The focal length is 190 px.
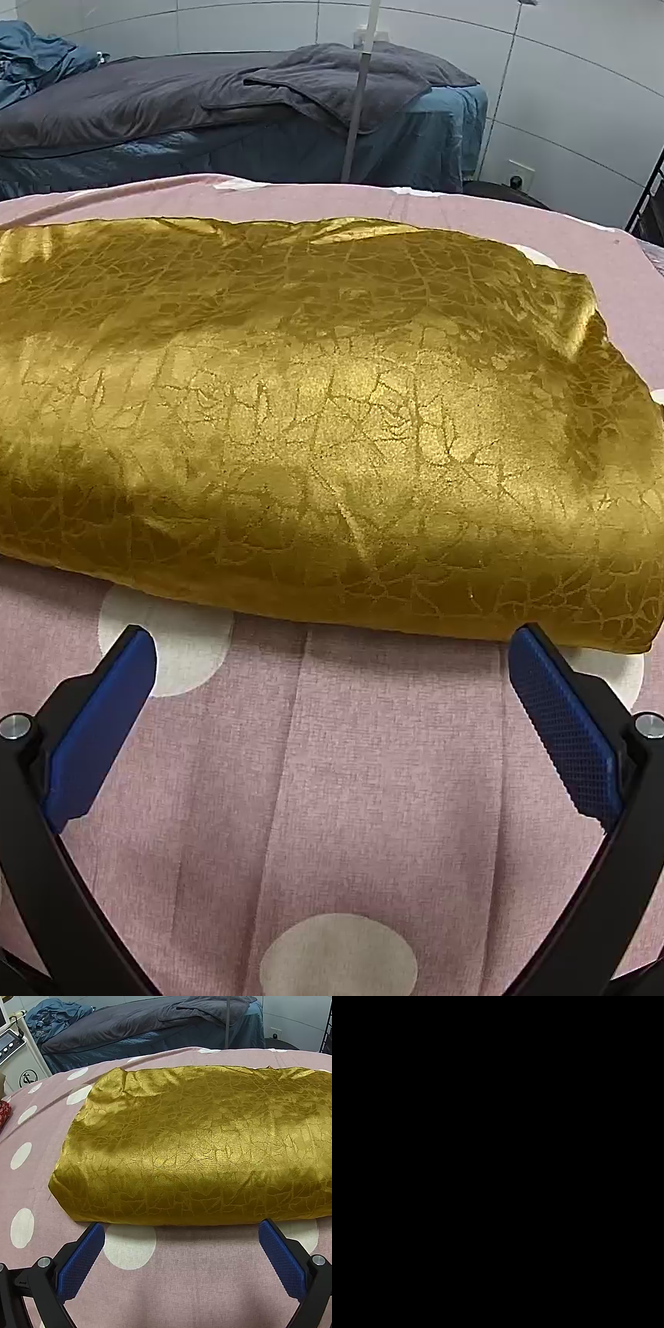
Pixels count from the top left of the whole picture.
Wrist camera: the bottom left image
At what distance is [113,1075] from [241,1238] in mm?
311

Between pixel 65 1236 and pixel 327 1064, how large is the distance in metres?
0.71

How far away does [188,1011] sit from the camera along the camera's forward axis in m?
0.65

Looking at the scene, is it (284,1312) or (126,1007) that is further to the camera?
(126,1007)

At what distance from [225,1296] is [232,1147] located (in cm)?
16.4

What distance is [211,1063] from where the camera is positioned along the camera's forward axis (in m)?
0.42

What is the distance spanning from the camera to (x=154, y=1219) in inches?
7.41

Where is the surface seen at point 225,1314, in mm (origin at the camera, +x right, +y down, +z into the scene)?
(62, 168, 155)

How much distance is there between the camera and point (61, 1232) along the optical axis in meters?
0.24

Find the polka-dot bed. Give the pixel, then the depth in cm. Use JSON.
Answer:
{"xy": [170, 1293], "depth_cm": 18.1}

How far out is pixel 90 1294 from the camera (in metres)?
0.19

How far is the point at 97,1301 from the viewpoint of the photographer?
185 millimetres

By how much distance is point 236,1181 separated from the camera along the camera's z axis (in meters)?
0.16

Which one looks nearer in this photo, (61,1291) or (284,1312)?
(61,1291)

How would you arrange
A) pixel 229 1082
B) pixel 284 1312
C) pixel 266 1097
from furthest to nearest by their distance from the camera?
pixel 229 1082
pixel 266 1097
pixel 284 1312

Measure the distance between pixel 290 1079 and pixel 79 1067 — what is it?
1430mm

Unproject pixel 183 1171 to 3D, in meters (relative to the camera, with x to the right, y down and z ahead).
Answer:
(0.015, 0.008, 0.173)

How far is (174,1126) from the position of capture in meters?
0.20
